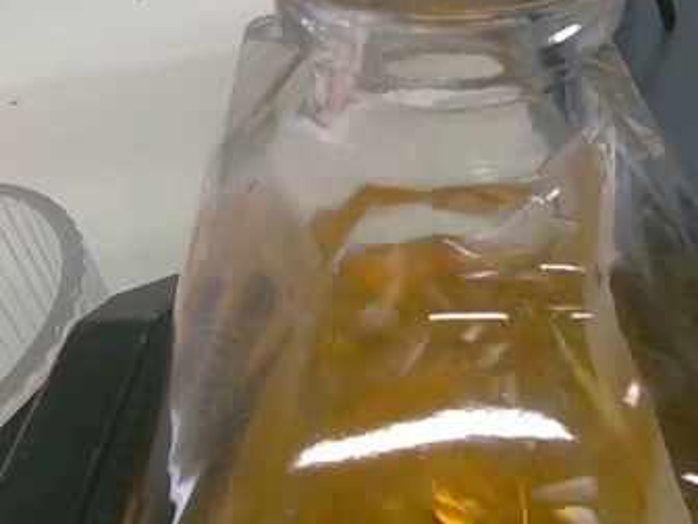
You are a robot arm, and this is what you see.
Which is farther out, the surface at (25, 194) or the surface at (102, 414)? The surface at (25, 194).
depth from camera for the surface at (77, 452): About 6 cm from the camera.
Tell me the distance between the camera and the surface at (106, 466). Roughly 6 cm.
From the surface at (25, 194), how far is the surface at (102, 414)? roughly 10 cm
